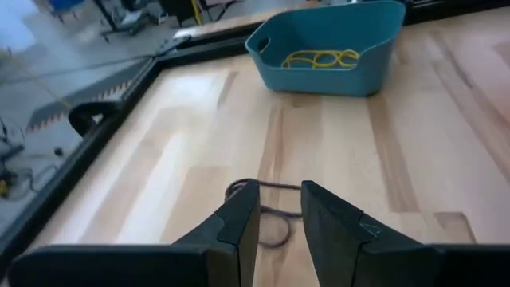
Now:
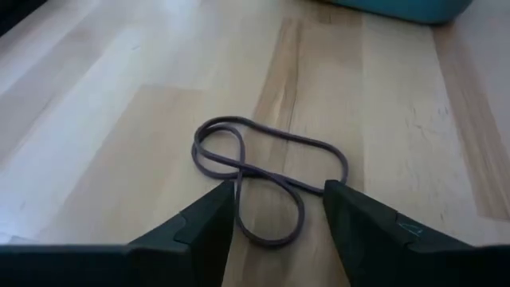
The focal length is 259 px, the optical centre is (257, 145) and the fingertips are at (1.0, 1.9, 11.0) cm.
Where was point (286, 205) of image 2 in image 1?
[280, 225]
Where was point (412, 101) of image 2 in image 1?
[353, 150]
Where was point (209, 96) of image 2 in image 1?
[232, 169]
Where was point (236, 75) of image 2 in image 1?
[245, 152]
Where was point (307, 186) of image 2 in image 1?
[292, 213]
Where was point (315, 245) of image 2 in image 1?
[297, 248]
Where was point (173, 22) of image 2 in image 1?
[204, 122]
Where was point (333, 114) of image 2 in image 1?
[305, 168]
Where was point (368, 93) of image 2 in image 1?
[326, 150]
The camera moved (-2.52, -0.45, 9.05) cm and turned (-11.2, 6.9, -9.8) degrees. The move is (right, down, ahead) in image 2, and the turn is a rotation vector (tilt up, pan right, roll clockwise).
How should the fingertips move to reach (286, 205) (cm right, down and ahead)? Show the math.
In image 1: (280, 225)
Lens distortion: small
With the camera's turn undone = (280, 225) rotated by (11.2, -6.9, 9.8) degrees = (239, 172)
Parallax in x = 239 - 286 = -47 px
Pixels from centre = 239 - 257 = -18 px
Depth = (focal length * move right - pixels from centre * move ahead) / parallax = (259 * (-2.52) - (-18) * 9.05) / (-47) = (-652.68 - (-162.9)) / (-47) = -489.78 / (-47) = 10.4 cm
Right of the camera = (x - centre x) * depth / focal length = (286 - 257) * 10.4 / 259 = 1.2 cm
Down from the camera = (y - centre y) * depth / focal length = (205 - 145) * 10.4 / 259 = 2.4 cm
Offset = (right, down, depth) - fingertips = (1.2, 2.4, 10.4) - (1.0, 1.9, 11.0) = (0.2, 0.5, -0.6) cm
Would the fingertips close on that exact spot? yes
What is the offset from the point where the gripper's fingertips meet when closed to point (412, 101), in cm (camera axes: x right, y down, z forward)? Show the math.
In image 1: (353, 150)
Lens distortion: small
With the camera's turn undone = (353, 150) rotated by (11.2, -6.9, 9.8) degrees = (322, 113)
Parallax in x = 322 - 412 = -90 px
Pixels from centre = 322 - 257 = 65 px
Depth = (focal length * move right - pixels from centre * move ahead) / parallax = (259 * (-2.52) - 65 * 9.05) / (-90) = (-652.68 - 588.25) / (-90) = -1240.93 / (-90) = 13.8 cm
Right of the camera ~ 8.4 cm
Down from the camera ~ -2.4 cm
Offset = (right, down, depth) - fingertips = (8.4, -2.4, 13.8) - (1.0, 1.9, 11.0) = (7.4, -4.3, 2.8) cm
Would the fingertips close on that exact spot? no
